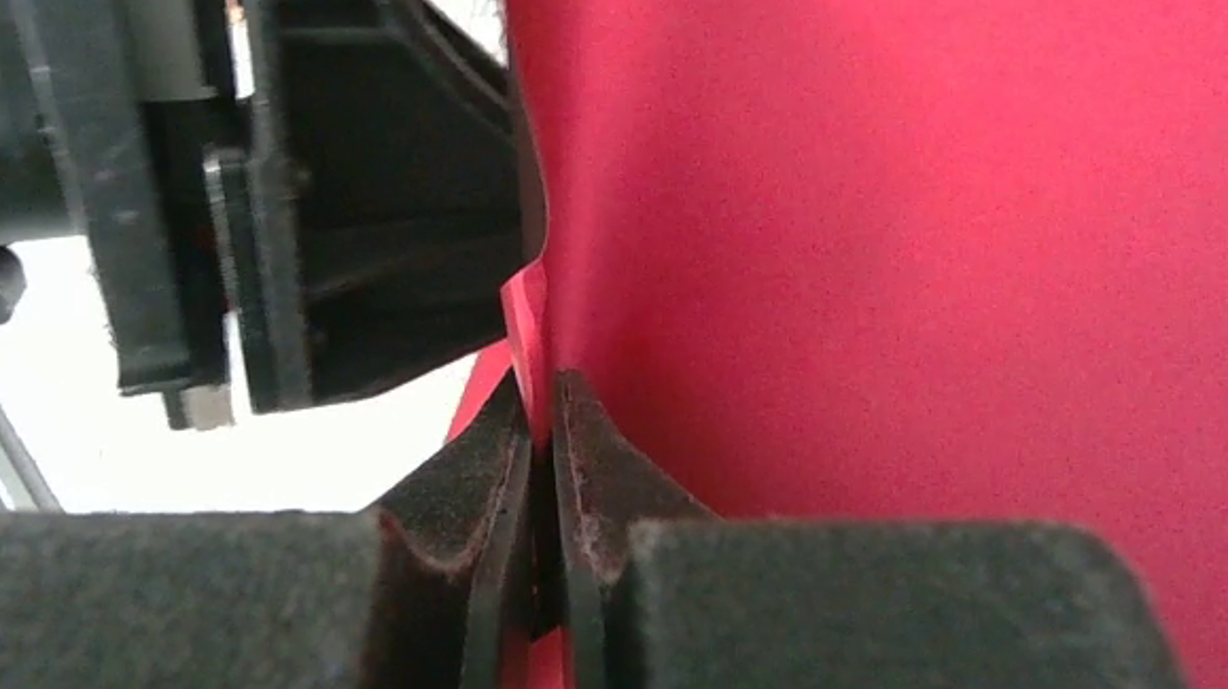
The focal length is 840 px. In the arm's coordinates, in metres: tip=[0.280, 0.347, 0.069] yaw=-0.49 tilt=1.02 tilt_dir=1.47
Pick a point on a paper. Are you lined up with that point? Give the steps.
Paper: at (868, 134)
Where the gripper would land if lowered vertically: (631, 373)
Gap right in the image ≈ 0.048 m
Gap up in the image ≈ 0.047 m
Image right, in the arm's axes = (cos(yaw), sin(yaw)) = (cos(-0.49), sin(-0.49)) = (0.882, -0.471)
Image up, in the arm's axes = (-sin(yaw), cos(yaw)) = (0.471, 0.882)
Move = gap right * image right + gap up * image up = 0.048 * (0.882, -0.471) + 0.047 * (0.471, 0.882) = (0.064, 0.019) m
New position = tip + move = (0.280, 0.347) + (0.064, 0.019) = (0.344, 0.366) m
Length of the move = sqrt(0.064^2 + 0.019^2) = 0.067 m
Lined up (within 0.02 m)? 0.067 >= 0.02, so no
